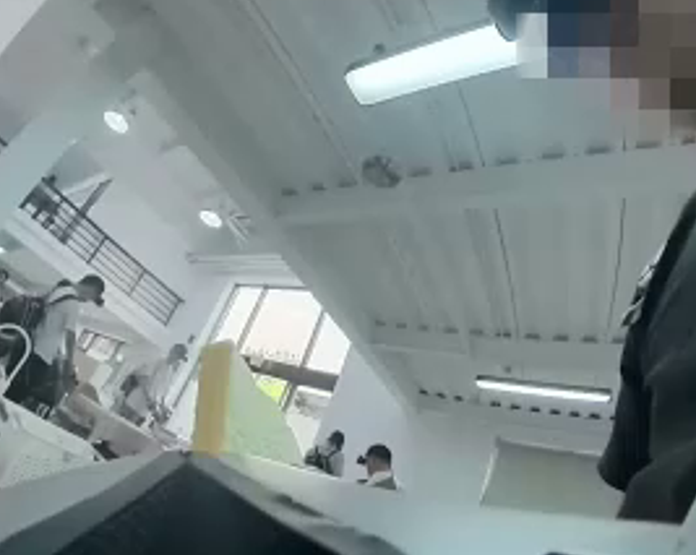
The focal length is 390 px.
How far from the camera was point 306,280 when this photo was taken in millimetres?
3402

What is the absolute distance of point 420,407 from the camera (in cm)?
554.5

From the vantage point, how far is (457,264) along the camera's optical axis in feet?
10.043

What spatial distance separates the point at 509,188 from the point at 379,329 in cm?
241.8

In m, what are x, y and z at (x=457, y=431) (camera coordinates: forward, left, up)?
(5.252, -1.478, -1.953)

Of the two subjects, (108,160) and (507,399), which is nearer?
(507,399)

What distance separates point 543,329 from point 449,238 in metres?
1.313

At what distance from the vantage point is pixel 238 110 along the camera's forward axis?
2.311 meters

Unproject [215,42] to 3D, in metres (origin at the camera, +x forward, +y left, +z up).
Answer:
(1.901, 0.654, 1.322)

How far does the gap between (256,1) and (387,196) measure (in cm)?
133.6

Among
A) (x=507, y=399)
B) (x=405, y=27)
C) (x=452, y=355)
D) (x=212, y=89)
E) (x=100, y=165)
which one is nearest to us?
(x=405, y=27)

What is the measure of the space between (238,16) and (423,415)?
5181 millimetres

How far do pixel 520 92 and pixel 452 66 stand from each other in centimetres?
54.5

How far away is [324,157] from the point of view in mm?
2496

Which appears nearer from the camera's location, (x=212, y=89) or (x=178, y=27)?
(x=178, y=27)

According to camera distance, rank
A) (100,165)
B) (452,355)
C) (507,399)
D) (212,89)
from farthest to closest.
1. (100,165)
2. (507,399)
3. (452,355)
4. (212,89)

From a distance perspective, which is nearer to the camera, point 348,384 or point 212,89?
point 212,89

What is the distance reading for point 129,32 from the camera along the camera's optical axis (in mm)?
1658

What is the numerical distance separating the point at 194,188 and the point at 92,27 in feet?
18.829

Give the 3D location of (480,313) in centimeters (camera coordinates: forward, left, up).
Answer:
(351.4, -112.3, -30.5)

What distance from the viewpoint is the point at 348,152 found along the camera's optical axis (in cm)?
241.4

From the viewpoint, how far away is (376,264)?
11.008 ft

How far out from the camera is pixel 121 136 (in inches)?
234.15
